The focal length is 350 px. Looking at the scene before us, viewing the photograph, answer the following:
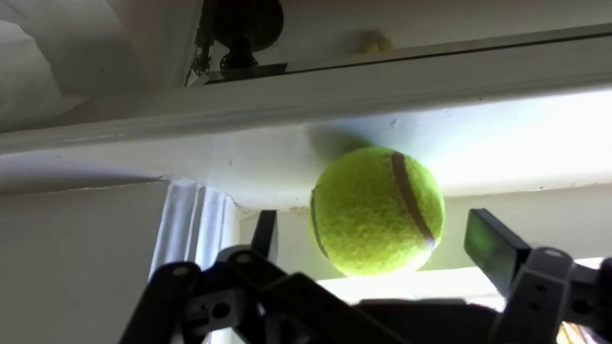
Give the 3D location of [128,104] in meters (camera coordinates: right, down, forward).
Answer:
(-0.108, -0.041, 0.216)

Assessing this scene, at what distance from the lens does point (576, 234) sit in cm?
20.5

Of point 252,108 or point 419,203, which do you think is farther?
point 252,108

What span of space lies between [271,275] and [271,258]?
30mm

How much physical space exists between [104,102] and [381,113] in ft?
0.574

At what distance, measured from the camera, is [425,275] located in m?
0.207

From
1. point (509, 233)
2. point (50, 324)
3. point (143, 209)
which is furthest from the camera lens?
point (143, 209)

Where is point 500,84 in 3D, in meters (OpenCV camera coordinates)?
(0.088, -0.040, 0.160)

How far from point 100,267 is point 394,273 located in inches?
5.35

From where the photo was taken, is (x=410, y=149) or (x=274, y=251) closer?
(x=274, y=251)

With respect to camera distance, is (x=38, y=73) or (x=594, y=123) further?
(x=38, y=73)

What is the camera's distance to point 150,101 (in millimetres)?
217

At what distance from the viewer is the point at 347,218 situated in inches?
5.64

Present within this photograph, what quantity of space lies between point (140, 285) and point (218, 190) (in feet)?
0.215

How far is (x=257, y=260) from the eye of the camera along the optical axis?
0.373 feet

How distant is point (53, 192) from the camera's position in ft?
0.647

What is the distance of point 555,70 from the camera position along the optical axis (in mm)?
165

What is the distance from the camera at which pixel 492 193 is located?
0.222m

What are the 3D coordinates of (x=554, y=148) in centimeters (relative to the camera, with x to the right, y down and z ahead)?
(13.0, -1.2, 18.4)

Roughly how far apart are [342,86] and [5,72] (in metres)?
0.175

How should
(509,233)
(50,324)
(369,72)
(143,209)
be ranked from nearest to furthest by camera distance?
(509,233) → (50,324) → (143,209) → (369,72)

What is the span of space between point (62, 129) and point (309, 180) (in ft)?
0.427

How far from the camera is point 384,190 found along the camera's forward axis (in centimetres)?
14.2
